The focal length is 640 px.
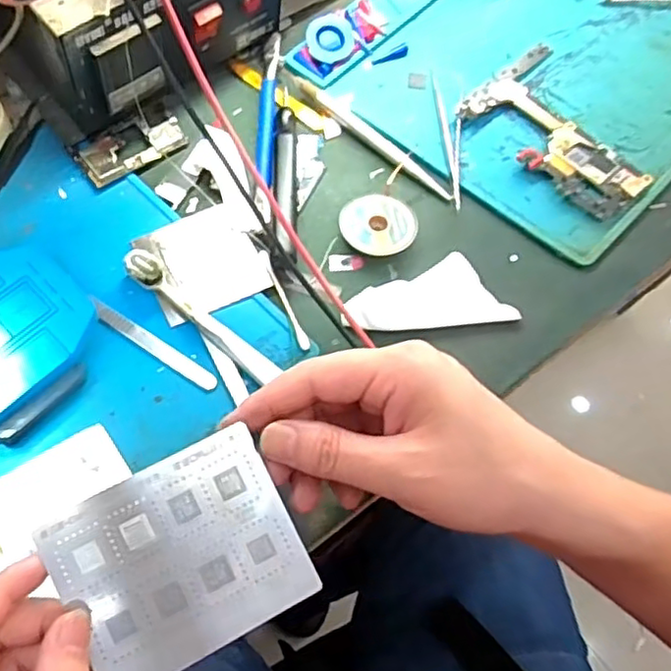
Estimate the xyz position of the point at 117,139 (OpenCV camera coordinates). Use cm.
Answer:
(-15.0, -13.2, 41.6)

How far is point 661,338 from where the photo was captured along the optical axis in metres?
1.326

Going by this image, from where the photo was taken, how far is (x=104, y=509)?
9.79 inches

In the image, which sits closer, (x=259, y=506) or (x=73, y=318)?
(x=259, y=506)

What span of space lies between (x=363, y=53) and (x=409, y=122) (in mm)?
64

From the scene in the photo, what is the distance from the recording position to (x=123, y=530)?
0.822ft

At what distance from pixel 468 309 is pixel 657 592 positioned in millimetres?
168

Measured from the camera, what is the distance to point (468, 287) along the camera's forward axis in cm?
40.4

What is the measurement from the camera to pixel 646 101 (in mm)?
490

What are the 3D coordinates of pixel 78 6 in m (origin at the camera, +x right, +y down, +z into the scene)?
(-0.149, -0.186, 0.350)

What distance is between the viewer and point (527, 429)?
27.5cm

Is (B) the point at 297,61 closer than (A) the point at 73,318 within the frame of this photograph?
No

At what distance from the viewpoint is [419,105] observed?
46.5cm

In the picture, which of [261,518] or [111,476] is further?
[111,476]

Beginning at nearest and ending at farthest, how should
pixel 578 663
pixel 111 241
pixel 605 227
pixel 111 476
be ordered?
1. pixel 111 476
2. pixel 111 241
3. pixel 605 227
4. pixel 578 663

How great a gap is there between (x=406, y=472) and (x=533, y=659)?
1.176 feet

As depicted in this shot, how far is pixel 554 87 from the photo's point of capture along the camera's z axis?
19.15 inches

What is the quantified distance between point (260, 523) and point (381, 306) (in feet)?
0.532

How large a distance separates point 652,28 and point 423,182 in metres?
0.227

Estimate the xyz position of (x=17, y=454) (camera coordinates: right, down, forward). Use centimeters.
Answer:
(-17.4, 6.5, 31.6)

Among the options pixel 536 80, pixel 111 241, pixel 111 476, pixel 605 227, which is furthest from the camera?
pixel 536 80

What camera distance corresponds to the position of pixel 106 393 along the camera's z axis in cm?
33.9

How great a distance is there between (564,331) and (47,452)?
0.299 m
